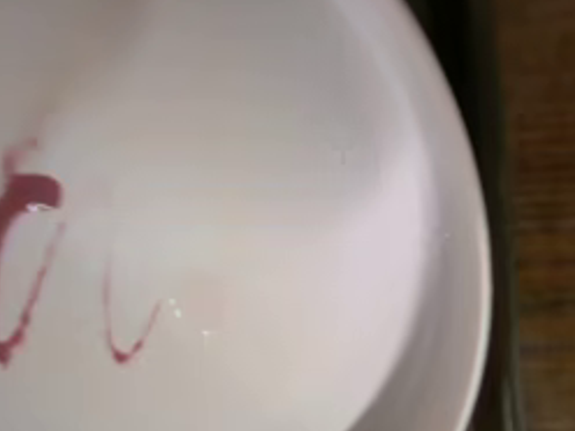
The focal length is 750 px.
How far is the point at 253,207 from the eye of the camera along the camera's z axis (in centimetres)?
17.6

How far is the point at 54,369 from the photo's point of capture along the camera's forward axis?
0.213 meters

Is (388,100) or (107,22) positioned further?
(107,22)

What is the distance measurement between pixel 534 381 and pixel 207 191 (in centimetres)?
8.7

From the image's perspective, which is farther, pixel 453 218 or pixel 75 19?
pixel 75 19

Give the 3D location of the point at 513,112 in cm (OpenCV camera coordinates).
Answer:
(4.7, -2.1, 15.1)

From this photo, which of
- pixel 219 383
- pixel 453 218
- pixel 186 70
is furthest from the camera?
pixel 219 383

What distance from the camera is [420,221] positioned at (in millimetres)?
157

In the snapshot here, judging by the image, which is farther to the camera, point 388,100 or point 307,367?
point 307,367

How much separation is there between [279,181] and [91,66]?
0.052 meters

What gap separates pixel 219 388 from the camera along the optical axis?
19.4 cm

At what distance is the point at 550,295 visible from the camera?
15.8 cm

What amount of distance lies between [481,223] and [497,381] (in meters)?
0.047

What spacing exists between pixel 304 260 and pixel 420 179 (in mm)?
37

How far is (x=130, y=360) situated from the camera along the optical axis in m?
0.202

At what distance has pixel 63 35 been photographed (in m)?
0.180

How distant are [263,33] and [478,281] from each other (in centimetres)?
6.8

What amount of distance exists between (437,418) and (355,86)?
2.89 inches

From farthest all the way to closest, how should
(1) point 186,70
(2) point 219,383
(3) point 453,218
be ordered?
(2) point 219,383, (1) point 186,70, (3) point 453,218

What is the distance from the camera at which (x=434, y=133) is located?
0.469 ft

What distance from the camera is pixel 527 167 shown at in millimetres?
153

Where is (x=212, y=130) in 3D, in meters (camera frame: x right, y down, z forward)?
(-0.017, -0.019, 0.175)

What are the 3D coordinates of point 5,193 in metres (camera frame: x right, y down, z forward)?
(-0.072, -0.005, 0.201)
